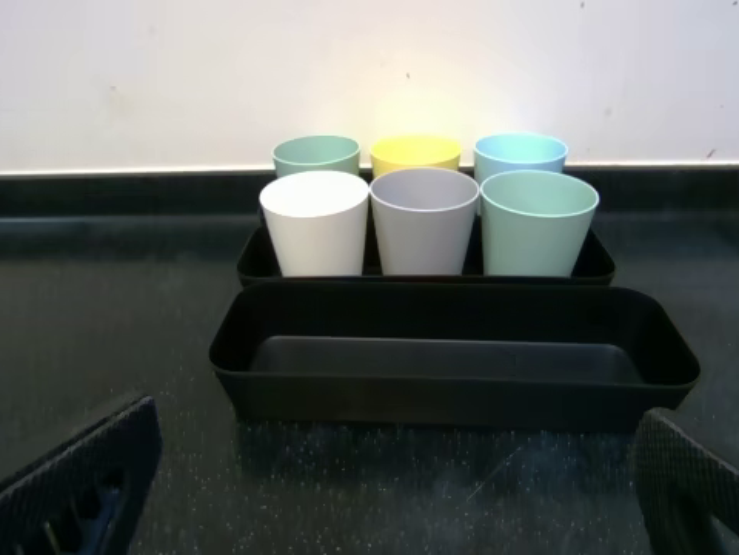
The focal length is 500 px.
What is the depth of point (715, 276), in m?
0.396
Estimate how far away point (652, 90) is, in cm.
44.0
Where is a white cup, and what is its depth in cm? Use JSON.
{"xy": [313, 201], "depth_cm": 36.4}
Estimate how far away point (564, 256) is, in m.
0.327
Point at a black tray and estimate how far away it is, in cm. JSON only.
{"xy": [413, 353], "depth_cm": 33.5}
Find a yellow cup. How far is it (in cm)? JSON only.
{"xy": [408, 151], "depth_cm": 41.7}
